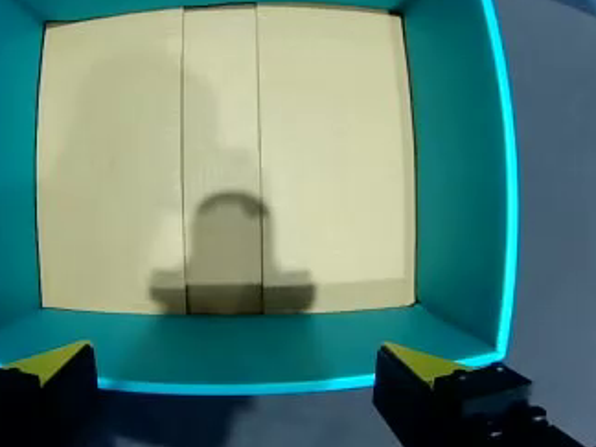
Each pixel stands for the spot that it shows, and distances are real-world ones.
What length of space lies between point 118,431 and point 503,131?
42.4 centimetres

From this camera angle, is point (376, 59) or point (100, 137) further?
point (376, 59)

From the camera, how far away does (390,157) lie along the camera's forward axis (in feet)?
1.139

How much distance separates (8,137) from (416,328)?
0.364 metres

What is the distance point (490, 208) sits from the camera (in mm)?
239

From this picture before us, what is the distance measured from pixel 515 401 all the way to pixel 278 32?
336mm

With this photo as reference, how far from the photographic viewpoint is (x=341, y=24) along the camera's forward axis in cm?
33.1

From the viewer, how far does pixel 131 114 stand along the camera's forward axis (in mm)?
309

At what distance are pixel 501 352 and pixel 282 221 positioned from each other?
20.5cm

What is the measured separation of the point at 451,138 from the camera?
0.284m

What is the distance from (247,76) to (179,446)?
36.3 cm

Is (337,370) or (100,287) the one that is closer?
(337,370)

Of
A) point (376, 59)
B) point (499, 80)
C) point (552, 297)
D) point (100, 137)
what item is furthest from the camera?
point (552, 297)

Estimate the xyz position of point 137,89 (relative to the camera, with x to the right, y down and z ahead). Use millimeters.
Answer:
(-140, -119, 308)

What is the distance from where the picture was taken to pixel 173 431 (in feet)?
1.095

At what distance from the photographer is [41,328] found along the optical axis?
0.251 metres

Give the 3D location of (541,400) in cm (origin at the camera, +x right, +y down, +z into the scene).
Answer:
(32.9, 23.2, 40.3)

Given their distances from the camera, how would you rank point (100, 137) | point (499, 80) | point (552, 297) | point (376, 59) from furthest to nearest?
point (552, 297)
point (376, 59)
point (100, 137)
point (499, 80)

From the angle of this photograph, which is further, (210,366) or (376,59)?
(376,59)

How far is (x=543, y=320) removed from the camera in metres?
0.391

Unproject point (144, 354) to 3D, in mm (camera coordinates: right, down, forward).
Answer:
(-99, 87, 232)

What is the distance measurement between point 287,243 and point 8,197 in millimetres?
243

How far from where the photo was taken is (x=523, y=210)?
377mm
